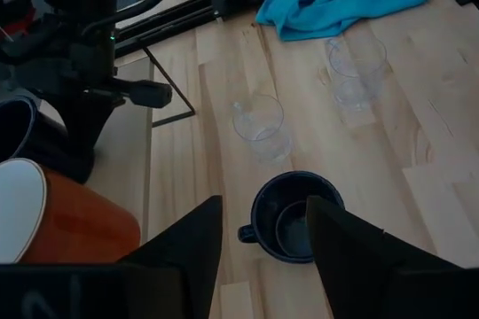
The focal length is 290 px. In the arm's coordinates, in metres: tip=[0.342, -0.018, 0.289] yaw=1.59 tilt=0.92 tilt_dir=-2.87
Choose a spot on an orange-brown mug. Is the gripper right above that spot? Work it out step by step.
Orange-brown mug: at (35, 220)
Going straight down, the gripper lands at: (330, 293)
Offset right in the image ≈ -0.162 m
Offset up in the image ≈ 0.023 m
Image right, in the arm's axes = (cos(yaw), sin(yaw)) = (cos(1.59), sin(1.59)) = (-0.019, 1.000)
Image up, in the arm's axes = (-sin(yaw), cos(yaw)) = (-1.000, -0.019)
Move = offset right × image right + offset up × image up = -0.162 × (-0.019, 1.000) + 0.023 × (-1.000, -0.019) = (-0.020, -0.162) m
Target = tip + move = (0.342, -0.018) + (-0.020, -0.162) = (0.322, -0.180) m
Length of the move = √((-0.020)² + (-0.162)²) = 0.163 m
Lined up (within 0.02 m)? 0.163 ≥ 0.02, so no
